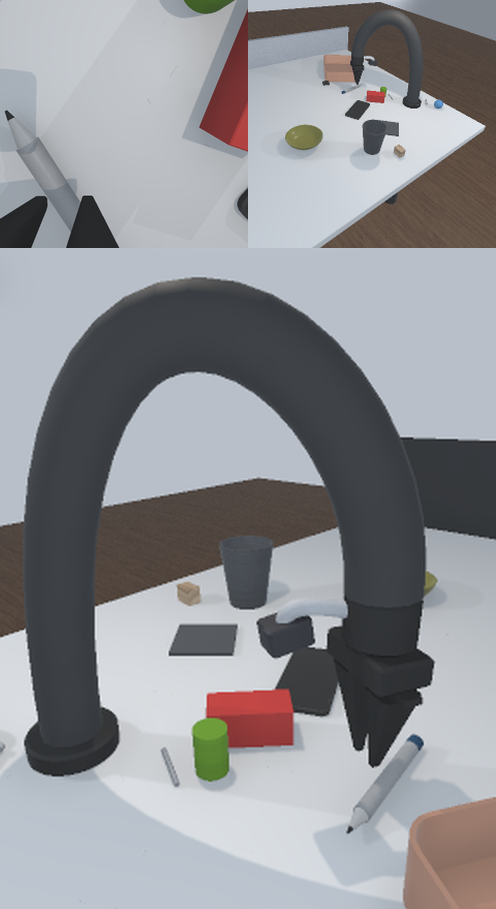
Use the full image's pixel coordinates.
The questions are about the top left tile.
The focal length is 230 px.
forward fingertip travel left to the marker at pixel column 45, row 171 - 2.2 cm
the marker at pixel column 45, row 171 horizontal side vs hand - Left
